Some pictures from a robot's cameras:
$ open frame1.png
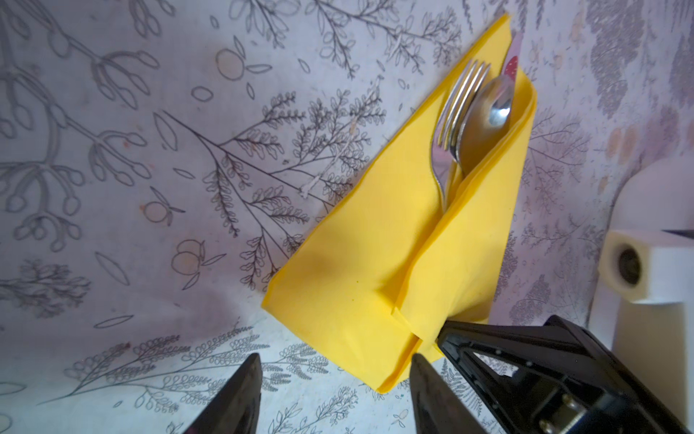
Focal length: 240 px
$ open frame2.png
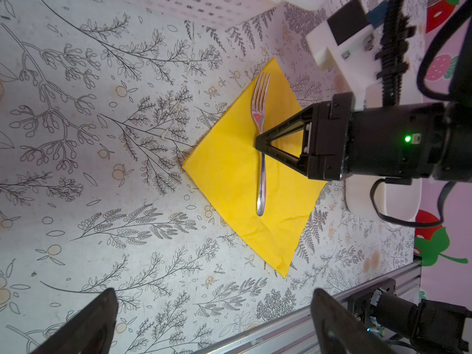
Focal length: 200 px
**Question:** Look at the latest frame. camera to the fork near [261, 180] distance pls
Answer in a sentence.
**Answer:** The fork near [261, 180] appears at a camera distance of 25.6 cm.

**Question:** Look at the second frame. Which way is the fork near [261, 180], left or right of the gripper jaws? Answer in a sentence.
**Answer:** In the photo, the fork near [261, 180] is found to the right of the gripper.

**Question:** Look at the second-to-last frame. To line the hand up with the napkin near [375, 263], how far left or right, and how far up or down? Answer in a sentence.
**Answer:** Aiming the tool tip at the napkin near [375, 263] without moving forward requires 2.2 cm to the right and 1.3 cm up.

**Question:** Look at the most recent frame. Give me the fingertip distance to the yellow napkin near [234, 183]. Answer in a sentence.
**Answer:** The separation between the fingertips and the yellow napkin near [234, 183] measures 15.6 cm.

